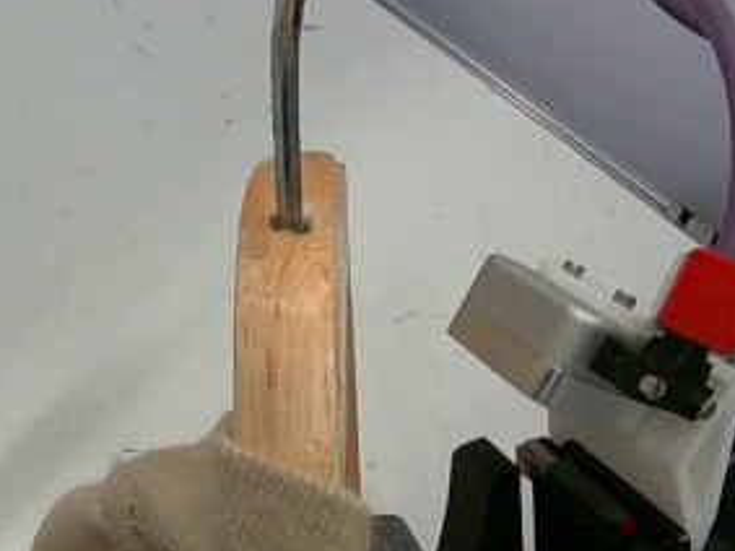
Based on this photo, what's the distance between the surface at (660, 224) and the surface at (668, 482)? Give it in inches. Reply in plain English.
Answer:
20.3 in or so.
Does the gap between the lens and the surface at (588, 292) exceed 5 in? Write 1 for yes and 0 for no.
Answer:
1
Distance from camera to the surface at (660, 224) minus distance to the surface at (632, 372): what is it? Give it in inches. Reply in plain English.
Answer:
19.8 in.
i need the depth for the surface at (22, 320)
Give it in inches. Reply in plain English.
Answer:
That's 19.1 in.
